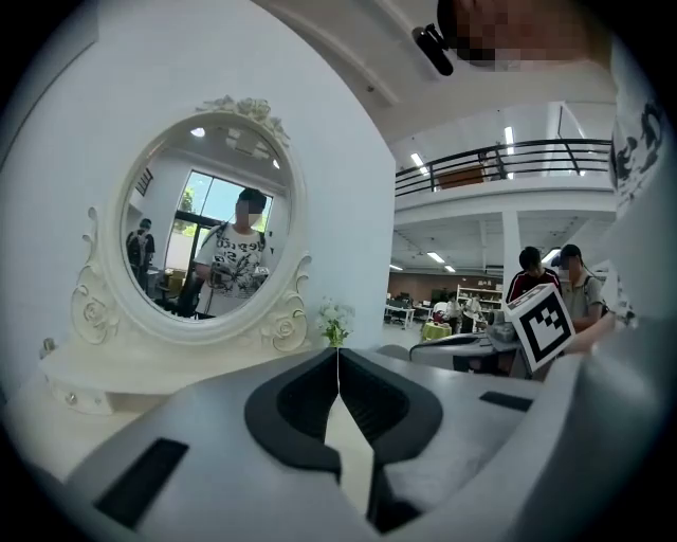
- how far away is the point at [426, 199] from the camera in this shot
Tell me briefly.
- 2.676 m or so.
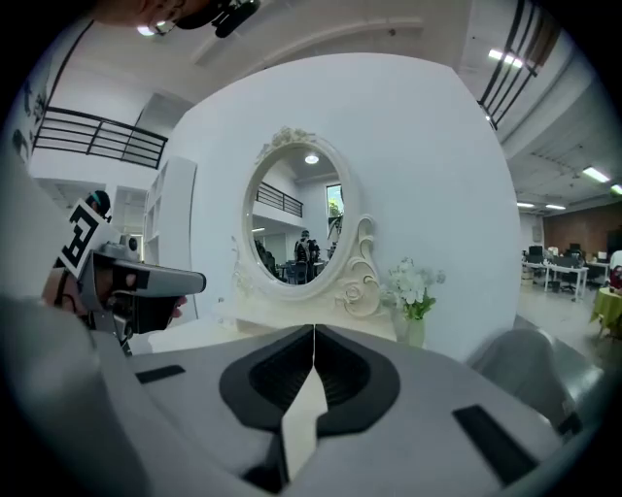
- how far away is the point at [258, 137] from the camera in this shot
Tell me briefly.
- 0.639 m or so.
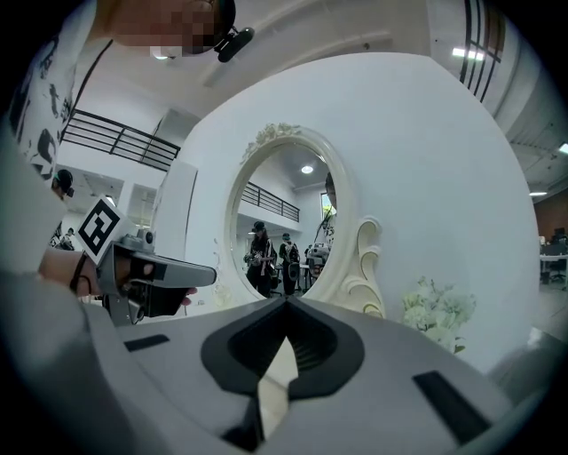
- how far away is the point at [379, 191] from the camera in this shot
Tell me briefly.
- 0.270 m or so.
